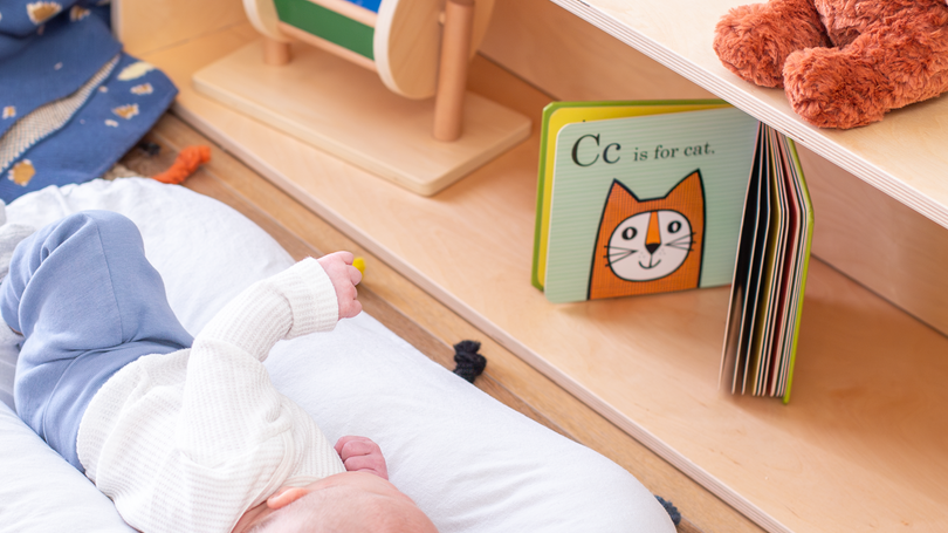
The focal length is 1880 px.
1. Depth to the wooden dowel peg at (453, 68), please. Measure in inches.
64.6 inches
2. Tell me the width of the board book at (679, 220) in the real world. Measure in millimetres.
169 millimetres
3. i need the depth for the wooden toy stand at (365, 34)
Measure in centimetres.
162.5 centimetres
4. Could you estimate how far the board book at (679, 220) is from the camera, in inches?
59.7 inches
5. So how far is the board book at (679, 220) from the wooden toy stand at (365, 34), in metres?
0.321 metres
